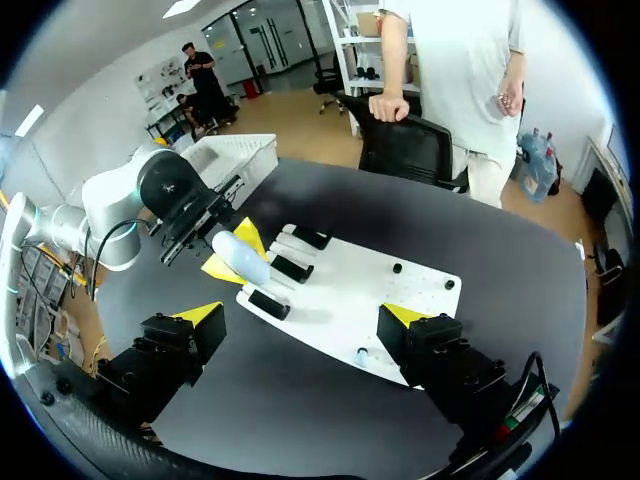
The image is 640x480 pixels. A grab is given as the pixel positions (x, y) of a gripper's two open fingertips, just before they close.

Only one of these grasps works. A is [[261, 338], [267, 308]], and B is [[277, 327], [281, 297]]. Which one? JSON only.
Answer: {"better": "B", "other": "finger_hits_object"}

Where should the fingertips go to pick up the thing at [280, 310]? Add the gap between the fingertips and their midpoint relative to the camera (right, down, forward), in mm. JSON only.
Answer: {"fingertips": [[265, 321], [281, 295]], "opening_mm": 43, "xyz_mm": [-48, 103, 274]}

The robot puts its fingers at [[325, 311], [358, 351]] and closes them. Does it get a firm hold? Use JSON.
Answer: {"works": false, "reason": "finger_hits_object"}

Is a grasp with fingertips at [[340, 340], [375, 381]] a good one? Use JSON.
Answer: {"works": true}

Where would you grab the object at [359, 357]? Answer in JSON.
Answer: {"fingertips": [[347, 356], [375, 358]]}

